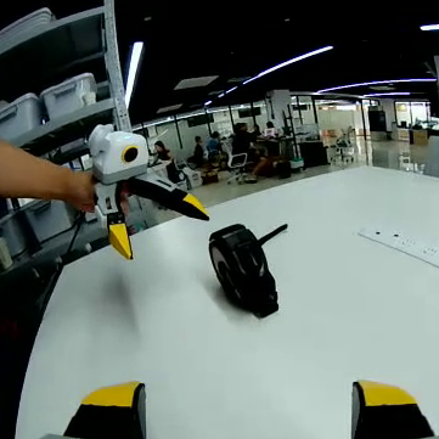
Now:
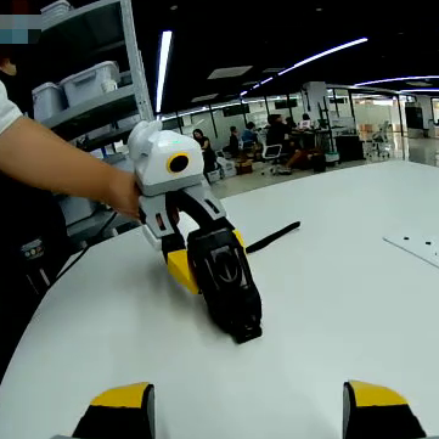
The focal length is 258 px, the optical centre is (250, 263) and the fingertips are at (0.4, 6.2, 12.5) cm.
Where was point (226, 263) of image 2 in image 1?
[251, 253]
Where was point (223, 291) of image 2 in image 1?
[247, 279]
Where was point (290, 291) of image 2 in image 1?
[282, 291]
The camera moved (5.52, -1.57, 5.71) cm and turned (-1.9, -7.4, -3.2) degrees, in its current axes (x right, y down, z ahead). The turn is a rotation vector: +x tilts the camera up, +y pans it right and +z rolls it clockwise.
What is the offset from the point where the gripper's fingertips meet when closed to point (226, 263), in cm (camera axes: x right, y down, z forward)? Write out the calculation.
In image 1: (251, 253)
Lens distortion: small
Without the rotation = (251, 253) rotated by (1.9, 7.4, 3.2) degrees = (285, 245)
Parallax in x = 285 - 226 = 59 px
Pixels from centre = 285 - 250 = 35 px
Depth = (focal length × move right - pixels from centre × move ahead) / parallax = (258 × 5.52 - 35 × 5.71) / 59 = (1424.16 - 199.85) / 59 = 1224.31 / 59 = 20.8 cm
Right of the camera = (x - centre x) × depth / focal length = (226 - 250) × 20.8 / 258 = -1.9 cm
Down from the camera = (y - centre y) × depth / focal length = (263 - 263) × 20.8 / 258 = 0.0 cm
Offset = (right, down, depth) - fingertips = (-1.9, 0.0, 20.8) - (0.4, 6.2, 12.5) = (-2.3, -6.2, 8.3) cm
Between the fingers? no
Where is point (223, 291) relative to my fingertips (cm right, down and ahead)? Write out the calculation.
In image 1: (247, 279)
Lens distortion: small
Without the rotation = (247, 279) rotated by (1.9, 7.4, 3.2) degrees = (280, 271)
Parallax in x = 280 - 223 = 57 px
Pixels from centre = 280 - 250 = 30 px
Depth = (focal length × move right - pixels from centre × move ahead) / parallax = (258 × 5.52 - 30 × 5.71) / 57 = (1424.16 - 171.3) / 57 = 1252.86 / 57 = 22.0 cm
Right of the camera = (x - centre x) × depth / focal length = (223 - 250) × 22.0 / 258 = -2.3 cm
Down from the camera = (y - centre y) × depth / focal length = (291 - 263) × 22.0 / 258 = 2.4 cm
Offset = (right, down, depth) - fingertips = (-2.3, 2.4, 22.0) - (0.4, 6.2, 12.5) = (-2.7, -3.8, 9.5) cm
Between the fingers? no
